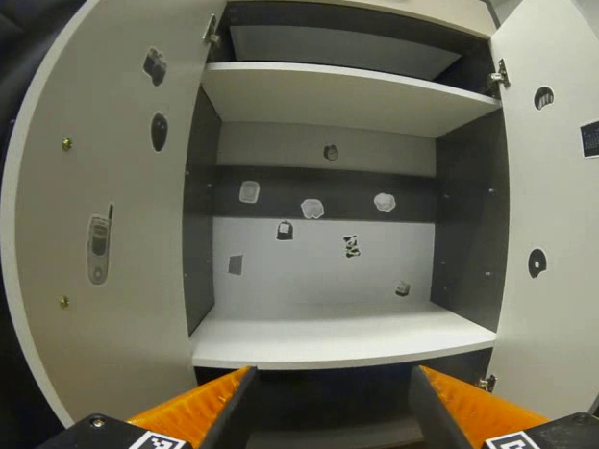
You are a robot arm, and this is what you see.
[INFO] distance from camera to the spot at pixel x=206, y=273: 562 mm
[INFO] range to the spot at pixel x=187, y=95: 329 mm
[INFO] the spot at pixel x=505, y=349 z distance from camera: 334 mm
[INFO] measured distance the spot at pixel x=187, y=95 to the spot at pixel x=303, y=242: 414 mm
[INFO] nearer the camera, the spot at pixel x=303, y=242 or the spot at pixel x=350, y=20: the spot at pixel x=350, y=20
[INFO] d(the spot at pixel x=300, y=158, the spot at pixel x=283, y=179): 63 mm
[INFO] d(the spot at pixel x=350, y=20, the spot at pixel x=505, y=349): 671 mm
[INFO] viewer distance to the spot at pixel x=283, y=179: 642 mm
